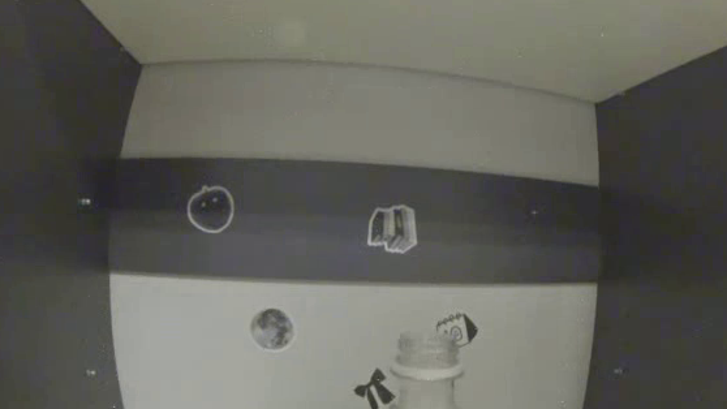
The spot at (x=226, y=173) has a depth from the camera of 37 cm.
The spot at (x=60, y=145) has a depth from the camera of 26 cm.
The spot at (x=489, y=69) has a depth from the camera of 38 cm.
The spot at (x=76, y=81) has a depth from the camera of 26 cm.
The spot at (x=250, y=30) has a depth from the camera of 33 cm.
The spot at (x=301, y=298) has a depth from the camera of 36 cm.
